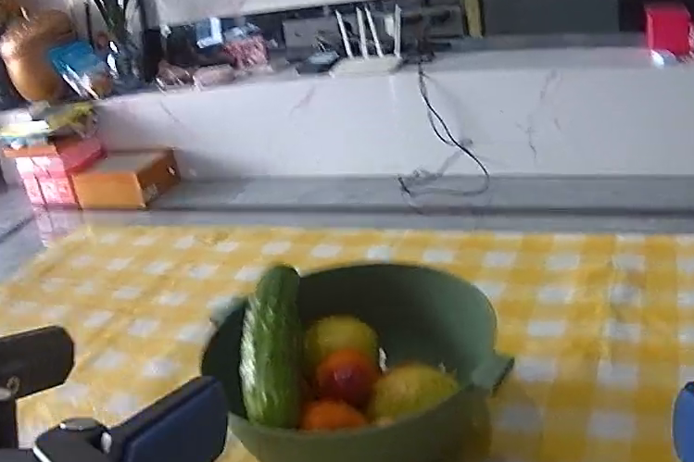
**Question:** Does the cucumber stretch wider than 2cm? Yes or no?
**Answer:** Yes

**Question:** How much distance lies between the cucumber at (270, 367) and the green bowl at (429, 317), point to point? Tell me briefly.
**Answer:** Close to 14.8cm.

**Question:** Which is closer: the cucumber, the green bowl? Tell me briefly.
**Answer:** The cucumber is closer.

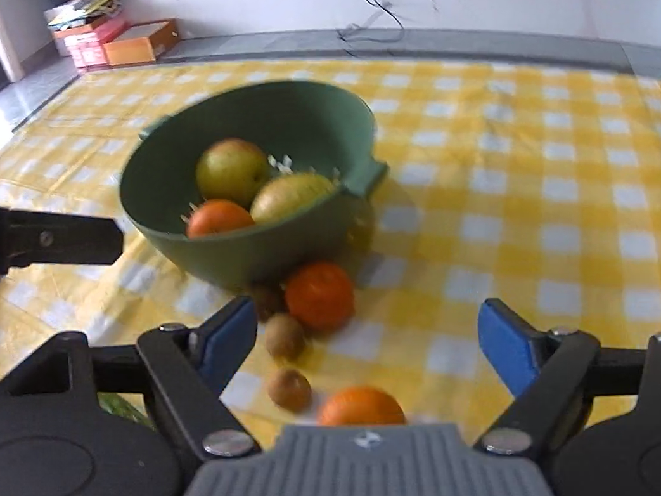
**Question:** Does the orange at (318, 290) stretch wider than 1.7cm? Yes or no?
**Answer:** Yes

**Question:** How much distance lies between the bowl at (325, 127) and the orange at (318, 290), point to point? Tell me briefly.
**Answer:** Close to 16.5cm.

**Question:** Which is closer: the bowl, the orange at (318, 290)? Tell me briefly.
**Answer:** The orange is closer.

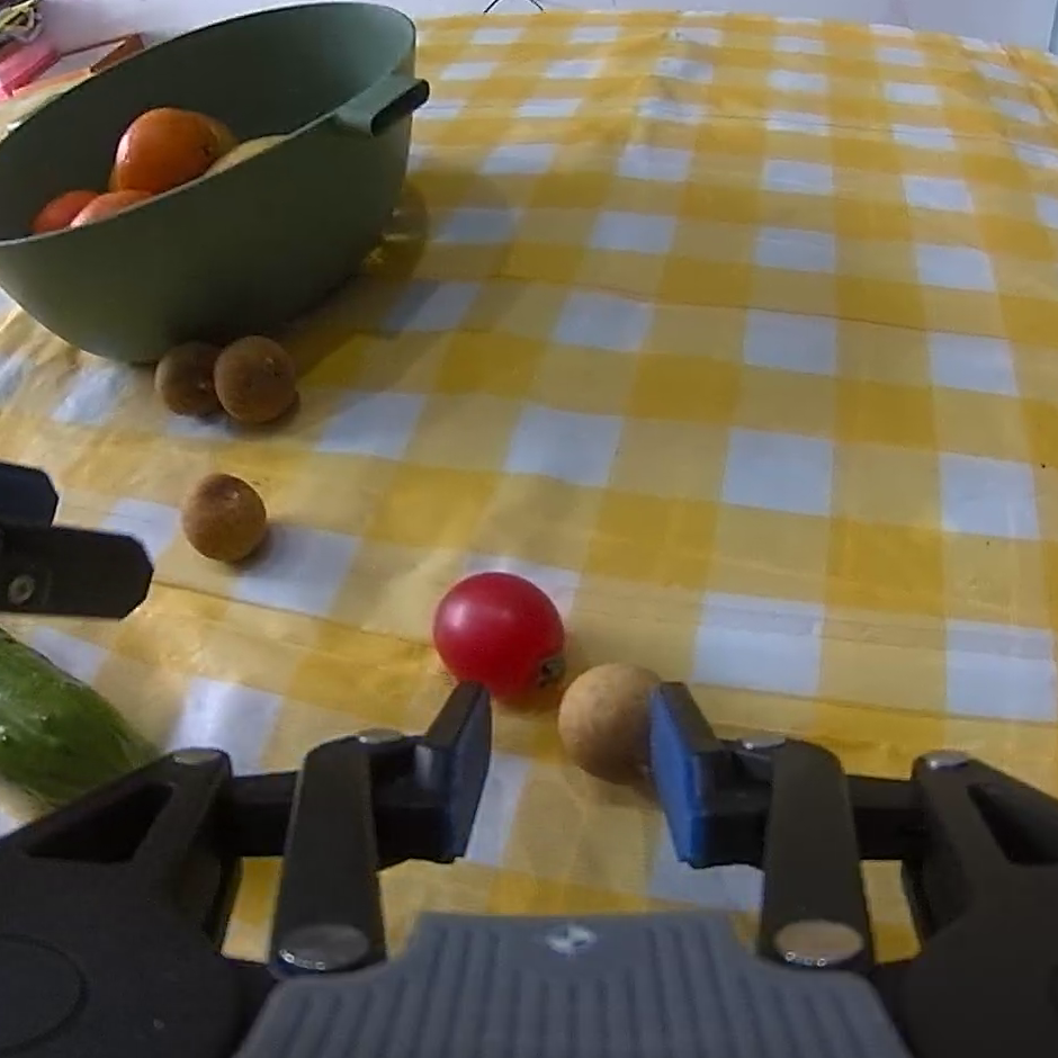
**Question:** Does the red tomato at (502, 635) stretch wider than 6cm? Yes or no?
**Answer:** No

**Question:** How much distance lies between the cucumber at (33, 726) and the paler tan round fruit at (221, 518), point to point? Tell me briefly.
**Answer:** Close to 7.8cm.

**Question:** Which is closer: the bowl, the cucumber? Tell me briefly.
**Answer:** The cucumber is closer.

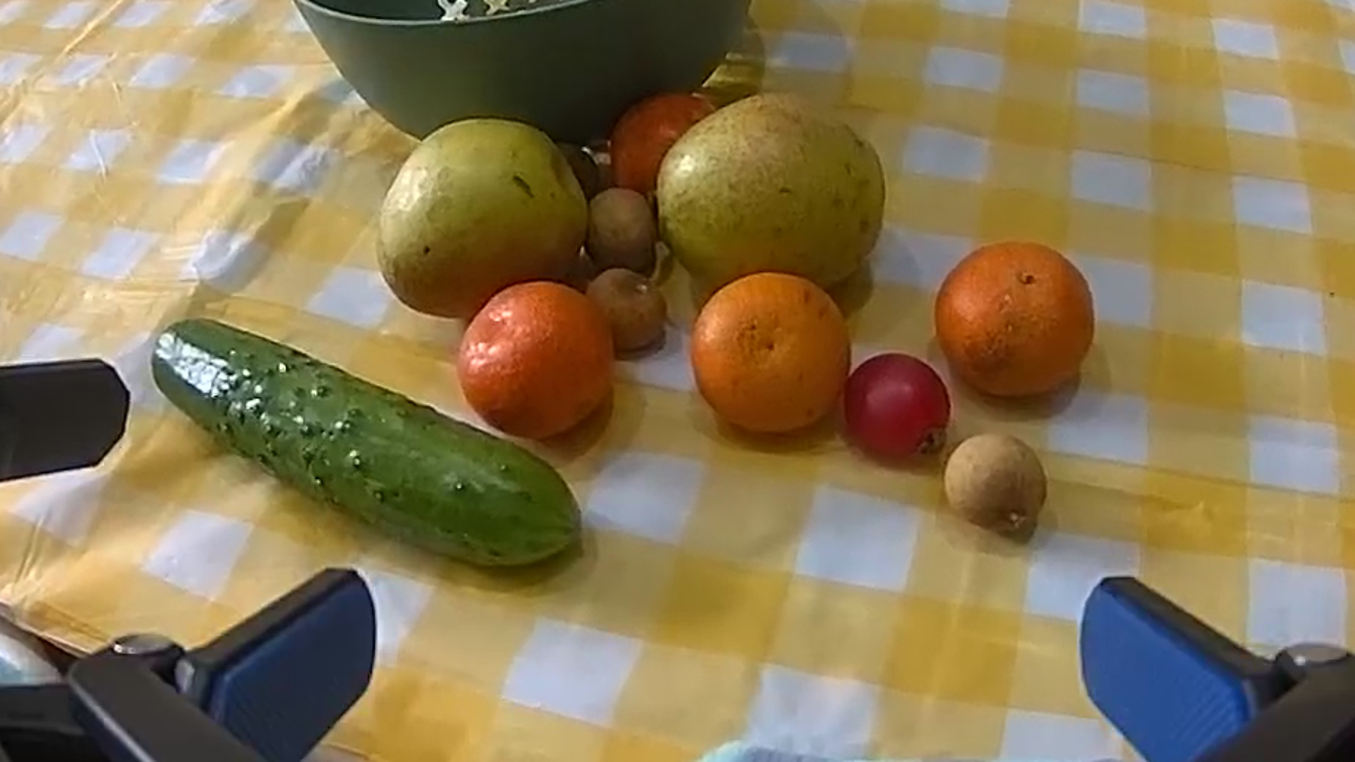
**Question:** Does the small red fruit stretch wider than 6cm? Yes or no?
**Answer:** No

**Question:** How much distance lies between the small red fruit at (898, 409) and the cucumber at (419, 475), point to point? Tell me briefly.
**Answer:** Close to 13.0cm.

